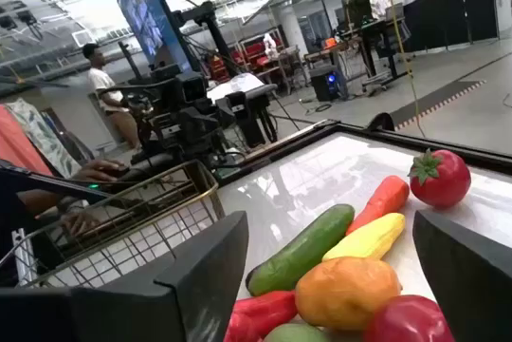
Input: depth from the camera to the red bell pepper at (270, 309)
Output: Roughly 30 cm from the viewpoint.
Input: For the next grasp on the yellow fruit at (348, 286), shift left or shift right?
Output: Looks like right.
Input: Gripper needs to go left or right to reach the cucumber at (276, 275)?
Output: I'm going with left.
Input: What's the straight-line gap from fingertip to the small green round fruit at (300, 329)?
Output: Estimated at 19 cm.
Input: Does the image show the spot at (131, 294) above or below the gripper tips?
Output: The spot at (131, 294) appears below the gripper tips in the image.
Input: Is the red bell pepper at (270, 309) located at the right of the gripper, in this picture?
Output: no
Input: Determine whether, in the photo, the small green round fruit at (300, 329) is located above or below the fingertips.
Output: In the photo, the small green round fruit at (300, 329) is below the fingertips.
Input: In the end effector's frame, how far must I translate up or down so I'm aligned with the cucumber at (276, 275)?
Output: You'd move 17 cm down.
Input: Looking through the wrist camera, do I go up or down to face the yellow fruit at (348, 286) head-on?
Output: Nudge it down.
